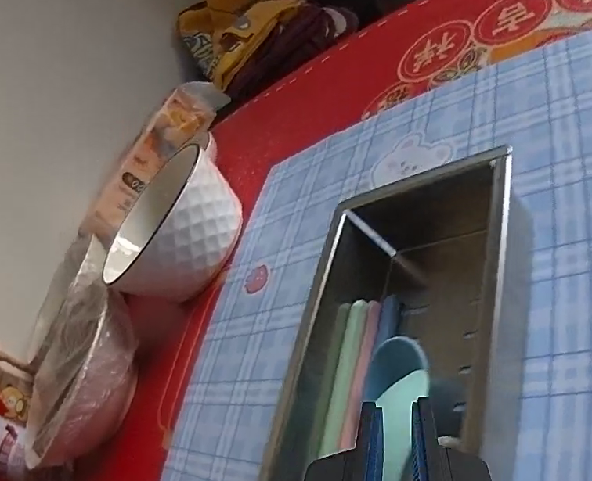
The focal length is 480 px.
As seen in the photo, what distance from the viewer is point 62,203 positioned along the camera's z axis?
2.387 ft

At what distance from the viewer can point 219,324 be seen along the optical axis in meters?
0.362

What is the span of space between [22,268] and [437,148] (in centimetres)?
63.5

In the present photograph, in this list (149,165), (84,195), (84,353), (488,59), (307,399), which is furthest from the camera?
(84,195)

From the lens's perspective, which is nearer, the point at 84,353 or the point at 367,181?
the point at 367,181

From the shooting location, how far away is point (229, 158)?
0.585 m

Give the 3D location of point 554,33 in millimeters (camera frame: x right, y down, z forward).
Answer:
(163, -146, 270)

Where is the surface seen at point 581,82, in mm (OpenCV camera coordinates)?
(151, -94, 224)

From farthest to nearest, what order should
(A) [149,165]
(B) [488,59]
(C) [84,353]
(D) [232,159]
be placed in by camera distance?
(A) [149,165] > (D) [232,159] > (C) [84,353] > (B) [488,59]

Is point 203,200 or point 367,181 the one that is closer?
point 367,181

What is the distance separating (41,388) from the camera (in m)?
0.429

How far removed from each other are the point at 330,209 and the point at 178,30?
0.809 metres

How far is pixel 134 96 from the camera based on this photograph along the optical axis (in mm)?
860

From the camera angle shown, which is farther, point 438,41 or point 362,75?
point 362,75

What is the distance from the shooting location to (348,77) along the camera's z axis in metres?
0.463

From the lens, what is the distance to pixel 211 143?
560mm

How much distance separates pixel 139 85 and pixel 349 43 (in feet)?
1.649

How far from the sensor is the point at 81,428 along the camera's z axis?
359 mm

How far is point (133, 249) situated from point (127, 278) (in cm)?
10.2

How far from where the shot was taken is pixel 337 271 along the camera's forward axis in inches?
8.86

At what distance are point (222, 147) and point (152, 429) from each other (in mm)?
386

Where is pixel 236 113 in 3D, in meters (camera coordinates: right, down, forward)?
(-0.092, -0.188, 0.696)

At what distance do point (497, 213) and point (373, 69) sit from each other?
0.311 metres
